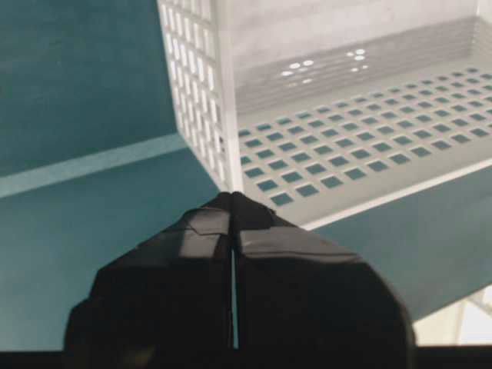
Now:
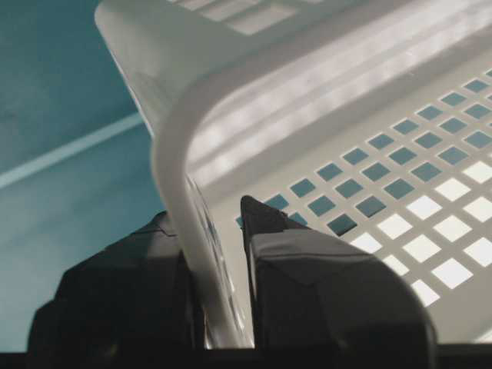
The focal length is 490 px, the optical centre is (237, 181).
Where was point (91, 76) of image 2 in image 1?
hidden
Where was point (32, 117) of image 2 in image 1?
[67, 74]
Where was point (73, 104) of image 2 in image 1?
[144, 68]
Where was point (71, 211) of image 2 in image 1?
[88, 246]
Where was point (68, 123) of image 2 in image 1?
[126, 100]
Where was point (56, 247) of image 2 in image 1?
[45, 302]
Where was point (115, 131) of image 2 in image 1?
hidden
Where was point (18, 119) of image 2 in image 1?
[39, 72]
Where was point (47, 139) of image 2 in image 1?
[81, 120]
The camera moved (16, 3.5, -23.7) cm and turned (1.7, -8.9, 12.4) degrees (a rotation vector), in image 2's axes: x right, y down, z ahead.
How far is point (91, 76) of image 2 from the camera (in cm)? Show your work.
In image 1: hidden, so can't triangulate
Depth ≈ 54.3 cm
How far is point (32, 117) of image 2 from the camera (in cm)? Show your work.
In image 1: (67, 74)
Lens distortion: small
Without the rotation = (67, 74) rotated by (-1.7, 8.9, -12.4) degrees = (132, 122)
Parallax in x = 132 - 32 = 100 px
Pixels from centre = 132 - 237 = -105 px
Depth = (focal length · move right - pixels from centre · move ahead) / parallax = (490 · 16 - (-105) · (-23.7)) / 100 = (7840 - 2488.5) / 100 = 5351.5 / 100 = 53.5 cm
